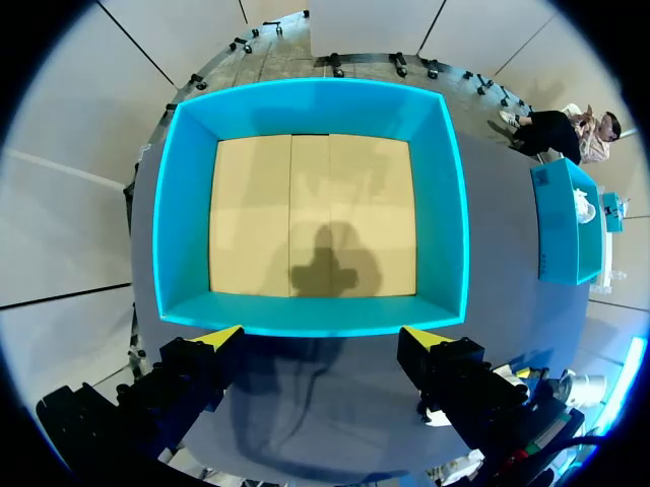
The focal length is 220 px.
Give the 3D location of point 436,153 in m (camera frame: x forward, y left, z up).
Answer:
(0.248, -0.157, 0.132)

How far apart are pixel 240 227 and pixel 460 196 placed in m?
0.325

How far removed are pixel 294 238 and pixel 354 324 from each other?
0.566ft

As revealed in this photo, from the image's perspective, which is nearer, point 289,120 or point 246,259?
point 289,120

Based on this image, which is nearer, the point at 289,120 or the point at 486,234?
the point at 289,120

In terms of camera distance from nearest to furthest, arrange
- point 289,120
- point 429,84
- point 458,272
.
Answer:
1. point 458,272
2. point 289,120
3. point 429,84

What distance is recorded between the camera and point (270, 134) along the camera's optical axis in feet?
1.088

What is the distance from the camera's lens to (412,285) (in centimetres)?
34.0

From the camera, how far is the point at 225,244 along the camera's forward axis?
1.109ft

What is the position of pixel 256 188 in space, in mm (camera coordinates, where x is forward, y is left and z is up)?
(338, 111, 101)

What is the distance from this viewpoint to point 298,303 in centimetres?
30.1

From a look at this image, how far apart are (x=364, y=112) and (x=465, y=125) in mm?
1364

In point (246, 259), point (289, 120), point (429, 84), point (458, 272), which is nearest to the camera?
point (458, 272)

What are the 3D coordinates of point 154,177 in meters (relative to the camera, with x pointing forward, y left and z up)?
(0.342, 0.365, 0.156)

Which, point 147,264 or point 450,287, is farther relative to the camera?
point 147,264

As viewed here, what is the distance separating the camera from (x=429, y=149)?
26.6cm

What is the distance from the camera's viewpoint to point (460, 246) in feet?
0.696

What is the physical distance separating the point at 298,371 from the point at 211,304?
0.651ft

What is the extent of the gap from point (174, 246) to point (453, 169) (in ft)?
1.214

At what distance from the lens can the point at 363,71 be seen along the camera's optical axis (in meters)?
1.192

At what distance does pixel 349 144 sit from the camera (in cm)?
33.8

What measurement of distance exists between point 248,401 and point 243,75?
1.903m

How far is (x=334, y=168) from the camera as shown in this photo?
339 millimetres
